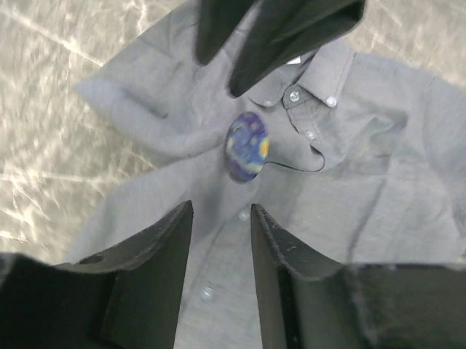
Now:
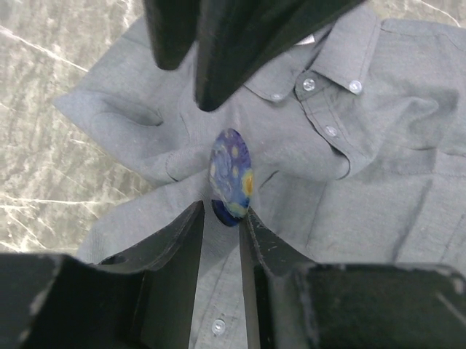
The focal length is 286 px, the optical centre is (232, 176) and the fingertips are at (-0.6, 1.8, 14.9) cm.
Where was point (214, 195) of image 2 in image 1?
[230, 162]
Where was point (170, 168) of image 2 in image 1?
[187, 146]
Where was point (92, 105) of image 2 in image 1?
[112, 91]
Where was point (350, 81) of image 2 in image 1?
[328, 97]
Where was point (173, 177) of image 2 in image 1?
[188, 154]
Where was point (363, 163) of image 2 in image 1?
[335, 162]
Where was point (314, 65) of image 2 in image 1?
[299, 81]
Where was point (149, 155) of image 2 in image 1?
[166, 135]
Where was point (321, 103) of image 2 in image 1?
[303, 112]
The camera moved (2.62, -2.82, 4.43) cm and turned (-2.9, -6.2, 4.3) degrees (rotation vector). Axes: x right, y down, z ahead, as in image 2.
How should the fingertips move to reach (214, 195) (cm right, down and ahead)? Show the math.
Same point in image 1: (230, 162)
Lens distortion: small
Corrected for the turn = (230, 162) rotated by (2.9, 6.2, -4.3) degrees = (259, 146)
Disparity in y = 146 − 195 = -49 px
Pixels from centre = 146 − 176 = -30 px
Depth = (focal length × move down − pixels from centre × move ahead) / disparity = (286 × (-2.82) − (-30) × 4.43) / (-49) = (-806.52 − (-132.9)) / (-49) = -673.62 / (-49) = 13.7 cm
Right of the camera = (x − centre x) × depth / focal length = (214 − 232) × 13.7 / 286 = -0.9 cm
Down from the camera = (y − centre y) × depth / focal length = (195 − 176) × 13.7 / 286 = 0.9 cm
From the fingertips = (right, down, depth) − fingertips = (-0.9, 0.9, 13.7) − (-0.6, 1.8, 14.9) = (-0.3, -0.9, -1.2) cm
Between the fingers? maybe
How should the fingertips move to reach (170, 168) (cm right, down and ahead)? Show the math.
Same point in image 1: (187, 146)
Lens distortion: small
Corrected for the turn = (187, 146) rotated by (2.9, 6.2, -4.3) degrees = (215, 134)
Disparity in x = 215 − 170 = 45 px
Pixels from centre = 215 − 232 = -17 px
Depth = (focal length × move right − pixels from centre × move ahead) / disparity = (286 × 2.62 − (-17) × 4.43) / 45 = (749.32 − (-75.31)) / 45 = 824.63 / 45 = 18.3 cm
Right of the camera = (x − centre x) × depth / focal length = (170 − 232) × 18.3 / 286 = -4.0 cm
Down from the camera = (y − centre y) × depth / focal length = (168 − 176) × 18.3 / 286 = -0.5 cm
From the fingertips = (right, down, depth) − fingertips = (-4.0, -0.5, 18.3) − (-0.6, 1.8, 14.9) = (-3.4, -2.3, 3.4) cm
Between the fingers? no
